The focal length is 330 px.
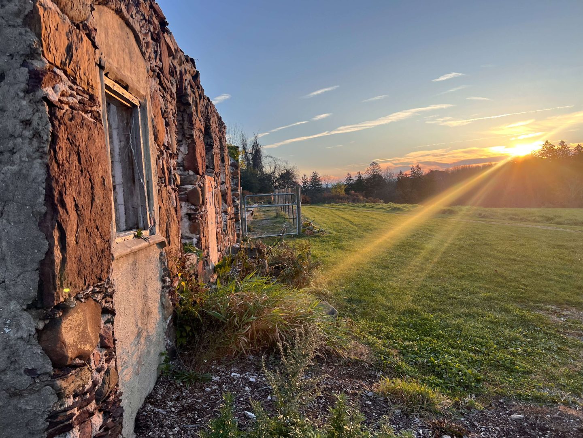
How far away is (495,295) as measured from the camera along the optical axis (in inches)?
217

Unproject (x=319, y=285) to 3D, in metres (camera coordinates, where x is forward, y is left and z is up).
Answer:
(5.72, -0.48, -1.16)

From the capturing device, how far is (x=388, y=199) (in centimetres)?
3678

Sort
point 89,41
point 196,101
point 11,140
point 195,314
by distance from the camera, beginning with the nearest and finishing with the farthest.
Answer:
point 11,140 < point 89,41 < point 195,314 < point 196,101

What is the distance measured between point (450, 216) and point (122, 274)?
18280 millimetres

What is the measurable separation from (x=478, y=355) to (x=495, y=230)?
33.9ft

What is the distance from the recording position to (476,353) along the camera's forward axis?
3658 mm

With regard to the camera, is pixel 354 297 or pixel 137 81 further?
pixel 354 297

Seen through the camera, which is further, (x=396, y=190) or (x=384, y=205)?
(x=396, y=190)

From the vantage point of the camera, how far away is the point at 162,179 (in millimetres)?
3049

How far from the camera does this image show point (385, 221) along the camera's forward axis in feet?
51.7

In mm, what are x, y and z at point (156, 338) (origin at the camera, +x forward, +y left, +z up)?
(2604, 1077, -948)

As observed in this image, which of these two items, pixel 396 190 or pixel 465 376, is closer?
pixel 465 376

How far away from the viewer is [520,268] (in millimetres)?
7145

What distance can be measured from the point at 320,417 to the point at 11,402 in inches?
71.2

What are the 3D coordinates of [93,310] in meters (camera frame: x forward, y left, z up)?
(1.63, 0.98, -0.45)

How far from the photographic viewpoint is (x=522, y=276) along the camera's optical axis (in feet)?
21.7

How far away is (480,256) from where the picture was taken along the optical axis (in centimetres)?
830

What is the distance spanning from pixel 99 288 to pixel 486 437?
9.10 feet

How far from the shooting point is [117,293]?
1.98m

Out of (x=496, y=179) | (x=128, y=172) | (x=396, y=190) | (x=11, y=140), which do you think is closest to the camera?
(x=11, y=140)

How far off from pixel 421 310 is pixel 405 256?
12.3 feet

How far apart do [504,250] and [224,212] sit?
7591mm
